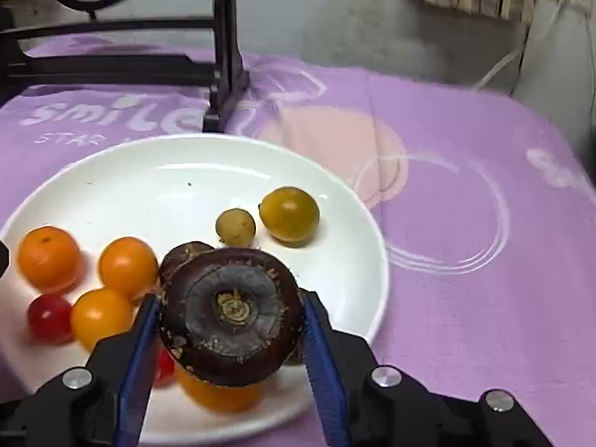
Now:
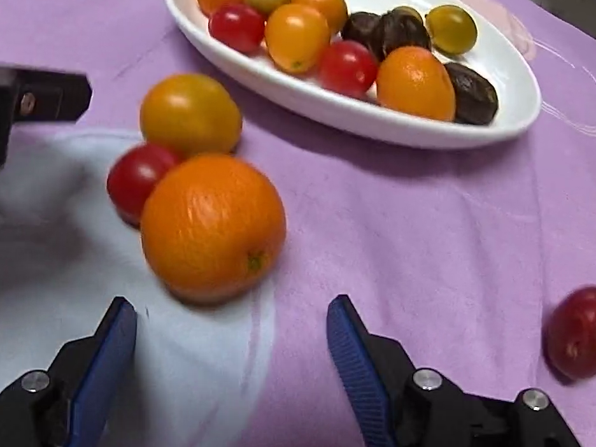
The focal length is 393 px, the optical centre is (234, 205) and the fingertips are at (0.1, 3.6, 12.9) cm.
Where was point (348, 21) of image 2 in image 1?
[159, 273]
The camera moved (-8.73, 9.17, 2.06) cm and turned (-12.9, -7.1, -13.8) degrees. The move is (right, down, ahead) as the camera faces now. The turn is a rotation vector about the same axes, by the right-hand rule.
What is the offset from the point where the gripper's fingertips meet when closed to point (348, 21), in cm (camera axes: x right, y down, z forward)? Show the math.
Same point in image 1: (159, 273)
Lens distortion: too large to triangulate
Depth by eye: about 21.5 cm
Right of the camera: about 7.0 cm
Down from the camera: about -11.2 cm
Offset = (right, down, depth) - fingertips = (7.0, -11.2, 21.5) - (0.1, 3.6, 12.9) = (6.9, -14.8, 8.6) cm
Between the fingers? no
